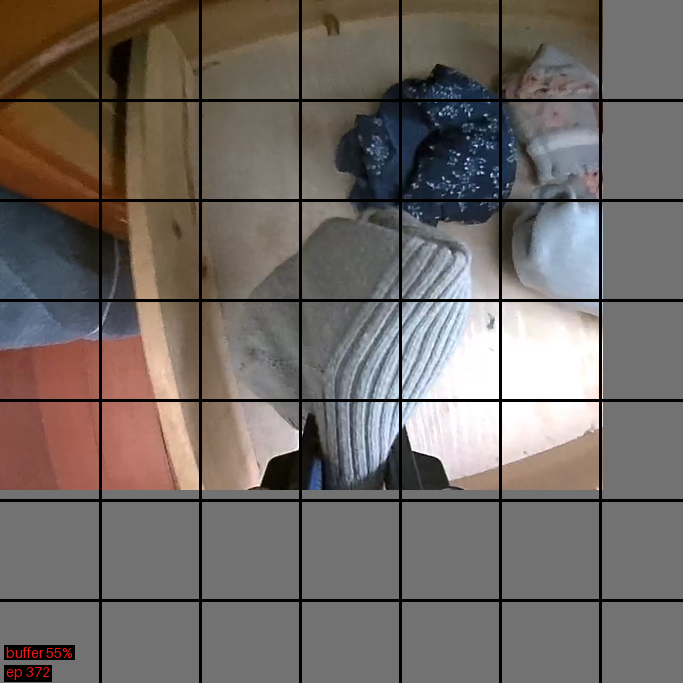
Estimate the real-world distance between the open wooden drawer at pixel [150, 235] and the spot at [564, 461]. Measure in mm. About 213mm, straight-line.
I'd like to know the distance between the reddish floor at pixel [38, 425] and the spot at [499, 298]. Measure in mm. It's about 648mm.
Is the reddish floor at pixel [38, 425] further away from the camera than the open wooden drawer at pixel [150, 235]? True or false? true
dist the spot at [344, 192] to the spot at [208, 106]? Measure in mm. Roughly 96mm.
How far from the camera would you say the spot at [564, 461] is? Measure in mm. I'd estimate 131mm.
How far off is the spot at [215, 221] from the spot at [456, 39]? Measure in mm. About 176mm, straight-line.
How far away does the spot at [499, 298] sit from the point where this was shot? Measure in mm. 168mm from the camera.
